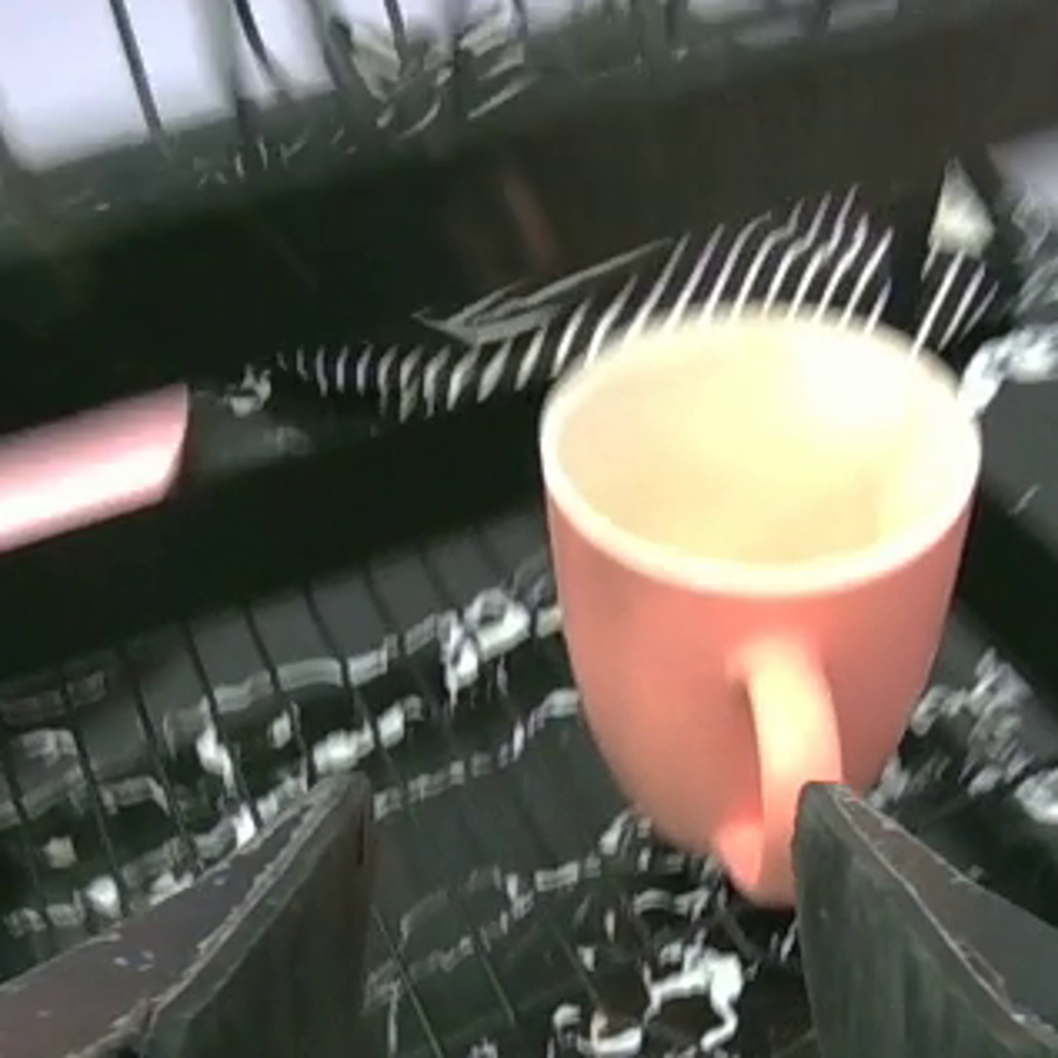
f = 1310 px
Is the cream-pink mug wider than a width of 160 millimetres?
=> No
Say right or left: which way should the cream-pink mug move to be centred horizontally in this photo?
=> Left
